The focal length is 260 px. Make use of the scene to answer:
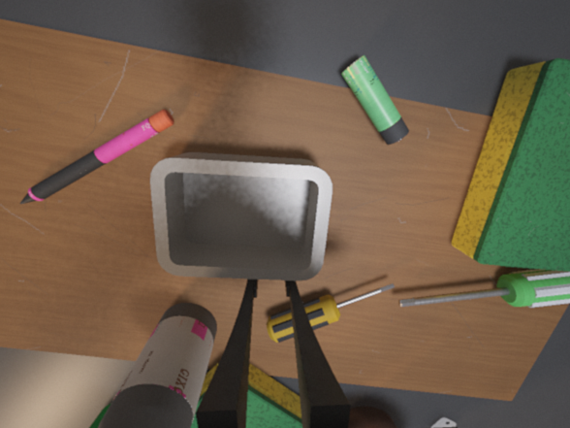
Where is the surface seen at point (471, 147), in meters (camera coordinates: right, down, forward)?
(0.119, -0.043, 0.170)

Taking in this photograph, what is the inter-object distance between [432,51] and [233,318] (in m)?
0.221

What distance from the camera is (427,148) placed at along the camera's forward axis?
0.169 metres

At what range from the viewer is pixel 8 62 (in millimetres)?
143

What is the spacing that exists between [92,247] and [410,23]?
243 millimetres

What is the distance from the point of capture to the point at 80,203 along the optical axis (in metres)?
0.169

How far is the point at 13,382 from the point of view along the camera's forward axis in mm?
213

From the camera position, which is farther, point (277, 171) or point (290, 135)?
point (290, 135)

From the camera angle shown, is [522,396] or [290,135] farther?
[522,396]

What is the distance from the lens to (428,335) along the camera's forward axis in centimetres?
21.7

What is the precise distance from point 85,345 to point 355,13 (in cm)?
29.6

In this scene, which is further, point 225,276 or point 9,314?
point 9,314

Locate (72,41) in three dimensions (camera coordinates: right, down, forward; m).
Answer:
(-0.117, -0.095, 0.141)

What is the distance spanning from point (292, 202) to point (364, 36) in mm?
104

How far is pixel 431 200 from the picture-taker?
0.591 feet

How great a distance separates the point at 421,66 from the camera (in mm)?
155

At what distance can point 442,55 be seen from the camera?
153 mm
